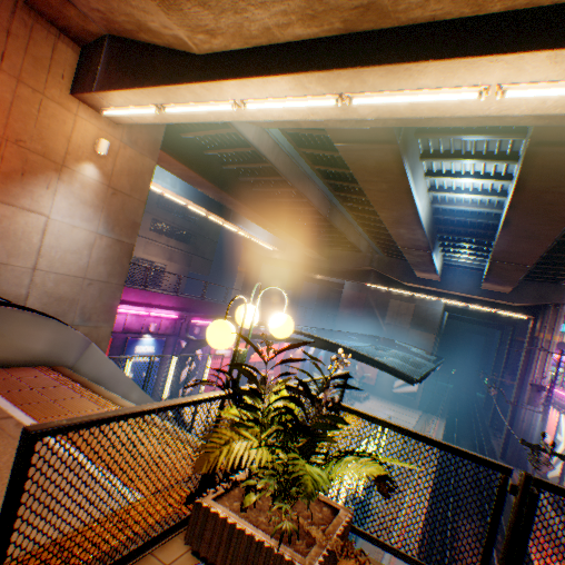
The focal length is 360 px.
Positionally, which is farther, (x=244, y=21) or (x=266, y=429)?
(x=244, y=21)

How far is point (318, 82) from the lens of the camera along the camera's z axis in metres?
6.66

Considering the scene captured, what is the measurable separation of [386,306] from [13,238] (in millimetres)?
41339

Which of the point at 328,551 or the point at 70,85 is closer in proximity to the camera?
the point at 328,551

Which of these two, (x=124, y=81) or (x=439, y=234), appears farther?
(x=439, y=234)

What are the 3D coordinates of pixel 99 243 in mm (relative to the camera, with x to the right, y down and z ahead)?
(-5879, -1248, 11357)

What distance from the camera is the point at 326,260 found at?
128 feet

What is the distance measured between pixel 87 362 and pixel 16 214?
16.8ft

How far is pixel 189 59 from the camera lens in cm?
790

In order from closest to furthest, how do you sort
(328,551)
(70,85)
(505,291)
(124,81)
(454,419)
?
(328,551) → (124,81) → (70,85) → (505,291) → (454,419)

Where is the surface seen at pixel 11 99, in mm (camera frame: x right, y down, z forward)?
(-6599, -4438, 8689)

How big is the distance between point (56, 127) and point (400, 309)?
4107cm

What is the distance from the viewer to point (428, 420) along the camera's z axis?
3731cm

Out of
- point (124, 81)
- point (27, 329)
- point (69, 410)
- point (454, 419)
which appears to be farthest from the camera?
point (454, 419)

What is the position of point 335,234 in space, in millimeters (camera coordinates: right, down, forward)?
(4730, -4293, 32289)

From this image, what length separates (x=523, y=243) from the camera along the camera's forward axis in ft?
56.3

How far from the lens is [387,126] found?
28.4 ft

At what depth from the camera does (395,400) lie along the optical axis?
42.8 metres

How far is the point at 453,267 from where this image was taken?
3235cm

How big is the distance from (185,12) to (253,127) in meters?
10.9

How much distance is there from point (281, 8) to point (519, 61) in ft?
12.2

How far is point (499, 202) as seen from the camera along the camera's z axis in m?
17.3

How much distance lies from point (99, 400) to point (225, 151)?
633 inches
